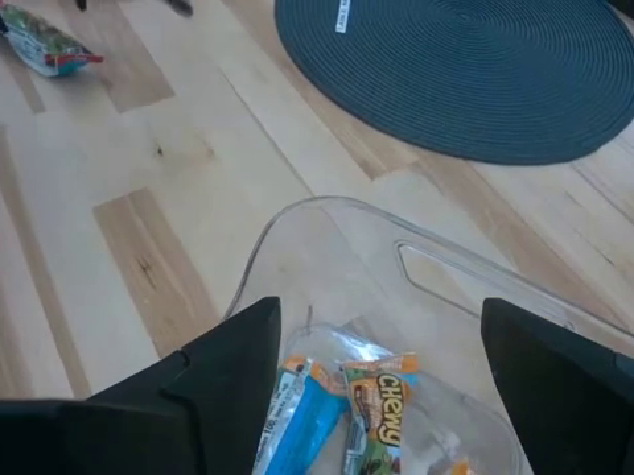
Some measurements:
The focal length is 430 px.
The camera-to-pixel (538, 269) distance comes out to 0.288m.
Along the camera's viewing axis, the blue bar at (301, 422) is 0.205m out.
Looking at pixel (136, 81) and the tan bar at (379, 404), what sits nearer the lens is the tan bar at (379, 404).
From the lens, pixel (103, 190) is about 0.299m away.
